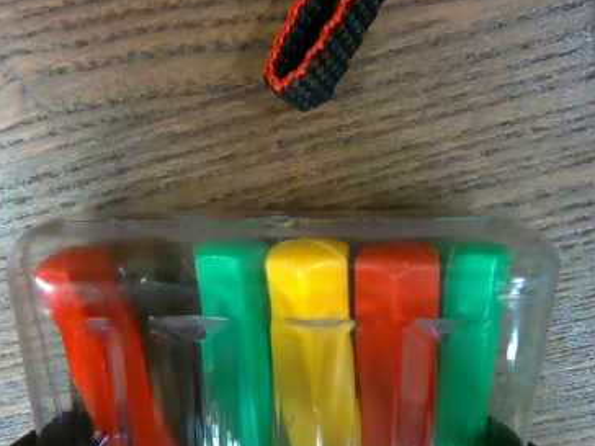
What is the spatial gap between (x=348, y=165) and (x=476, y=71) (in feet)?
0.08

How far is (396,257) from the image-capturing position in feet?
0.23

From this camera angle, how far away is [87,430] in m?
0.07

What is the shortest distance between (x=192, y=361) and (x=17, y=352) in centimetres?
3.9

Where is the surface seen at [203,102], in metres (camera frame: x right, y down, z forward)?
(-0.014, -0.018, 0.080)

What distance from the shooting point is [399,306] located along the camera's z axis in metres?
0.07

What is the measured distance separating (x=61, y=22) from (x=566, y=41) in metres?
0.07

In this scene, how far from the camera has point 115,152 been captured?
8.2 cm

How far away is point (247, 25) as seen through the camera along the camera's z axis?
0.256 feet

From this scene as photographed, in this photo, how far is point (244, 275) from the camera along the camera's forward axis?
69mm

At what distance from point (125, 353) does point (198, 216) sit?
2.4 centimetres

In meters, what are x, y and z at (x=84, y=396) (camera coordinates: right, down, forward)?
(-0.029, 0.024, 0.071)

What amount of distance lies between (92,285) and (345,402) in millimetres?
37

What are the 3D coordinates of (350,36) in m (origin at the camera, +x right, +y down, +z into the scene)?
(0.007, -0.025, 0.071)

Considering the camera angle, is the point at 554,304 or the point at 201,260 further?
the point at 554,304

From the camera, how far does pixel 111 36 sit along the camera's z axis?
78 millimetres

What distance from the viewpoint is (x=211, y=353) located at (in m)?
0.07

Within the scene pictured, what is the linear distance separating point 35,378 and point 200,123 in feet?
0.18

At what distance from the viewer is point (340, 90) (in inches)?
3.17
